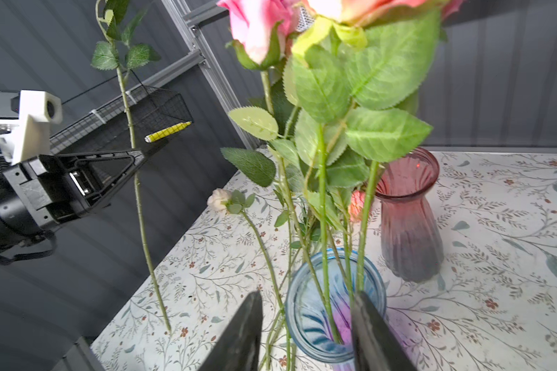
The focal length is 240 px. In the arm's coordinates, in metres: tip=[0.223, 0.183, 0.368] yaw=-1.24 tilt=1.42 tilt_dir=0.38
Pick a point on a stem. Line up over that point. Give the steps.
Stem: at (361, 250)
Going straight down, the gripper lands: below the picture
Error right in the picture ≈ 0.016 m
Error up in the picture ≈ 0.105 m
Picture right, in the arm's axes = (cos(yaw), sin(yaw)) = (cos(-1.24), sin(-1.24)) = (0.325, -0.946)
Picture up, in the arm's axes = (-sin(yaw), cos(yaw)) = (0.946, 0.325)
Move = error right * picture right + error up * picture up = 0.016 * (0.325, -0.946) + 0.105 * (0.946, 0.325) = (0.105, 0.019) m
New position = tip + move = (0.223, 0.183) + (0.105, 0.019) = (0.328, 0.202) m
Distance to move = sqrt(0.105^2 + 0.019^2) = 0.107 m
Lined up before moving (within 0.02 m)? 0.107 >= 0.02, so no
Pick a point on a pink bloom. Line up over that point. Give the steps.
Pink bloom: at (258, 5)
Going straight down, the gripper lands: below the picture
Error right in the picture ≈ -0.001 m
Error up in the picture ≈ 0.151 m
Picture right, in the arm's axes = (cos(yaw), sin(yaw)) = (cos(-1.24), sin(-1.24)) = (0.325, -0.946)
Picture up, in the arm's axes = (-sin(yaw), cos(yaw)) = (0.946, 0.325)
Move = error right * picture right + error up * picture up = -0.001 * (0.325, -0.946) + 0.151 * (0.946, 0.325) = (0.143, 0.050) m
New position = tip + move = (0.223, 0.183) + (0.143, 0.050) = (0.366, 0.233) m
Distance to move = sqrt(0.143^2 + 0.050^2) = 0.151 m
Lined up before moving (within 0.02 m)? 0.151 >= 0.02, so no
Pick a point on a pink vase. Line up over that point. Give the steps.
Pink vase: at (411, 240)
Going straight down, the gripper lands: below the picture
Error right in the picture ≈ 0.083 m
Error up in the picture ≈ 0.184 m
Picture right, in the arm's axes = (cos(yaw), sin(yaw)) = (cos(-1.24), sin(-1.24)) = (0.325, -0.946)
Picture up, in the arm's axes = (-sin(yaw), cos(yaw)) = (0.946, 0.325)
Move = error right * picture right + error up * picture up = 0.083 * (0.325, -0.946) + 0.184 * (0.946, 0.325) = (0.201, -0.019) m
New position = tip + move = (0.223, 0.183) + (0.201, -0.019) = (0.424, 0.164) m
Distance to move = sqrt(0.201^2 + (-0.019)^2) = 0.202 m
Lined up before moving (within 0.02 m)? 0.202 >= 0.02, so no
